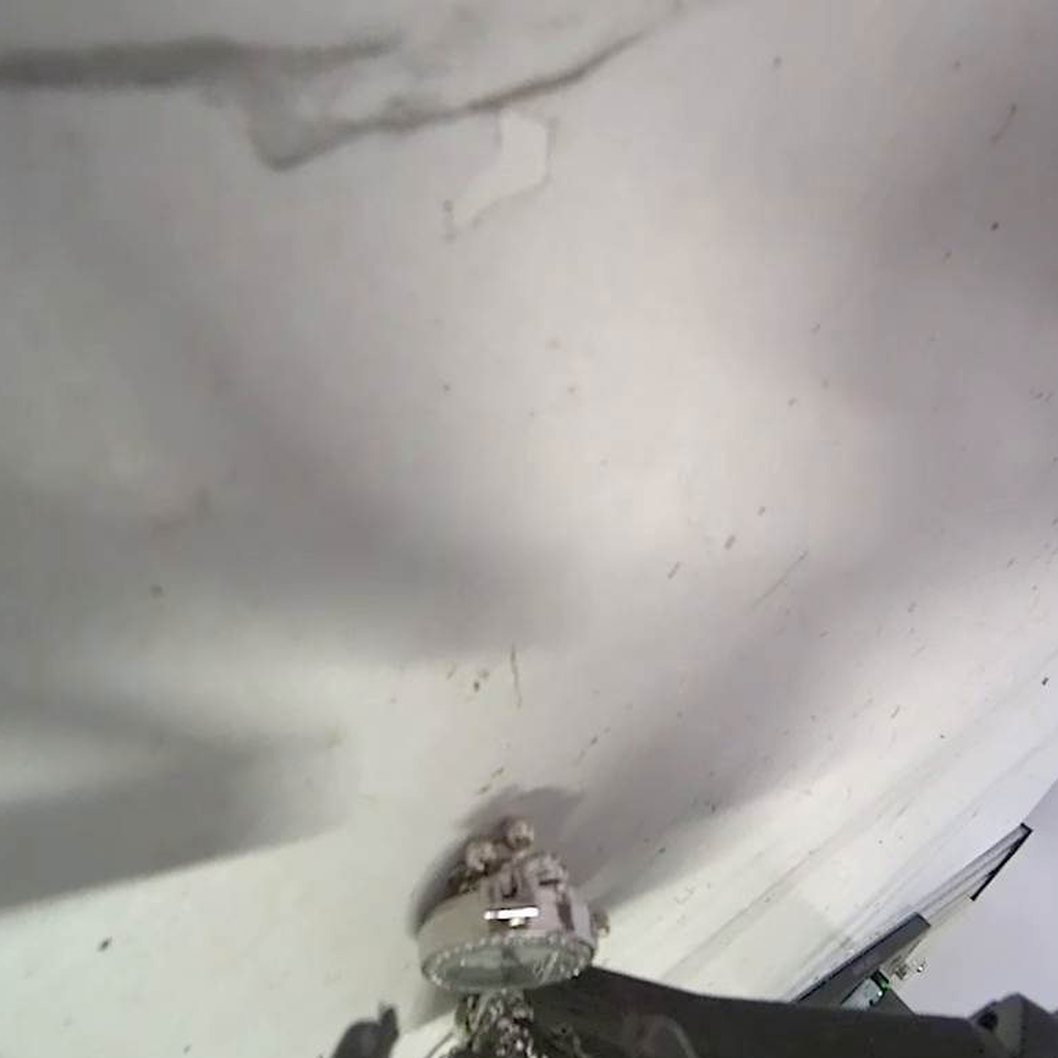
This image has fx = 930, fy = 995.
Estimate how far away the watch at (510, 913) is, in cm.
13.6
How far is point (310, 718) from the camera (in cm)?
9.5
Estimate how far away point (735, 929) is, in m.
0.28
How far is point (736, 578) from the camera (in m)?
0.14
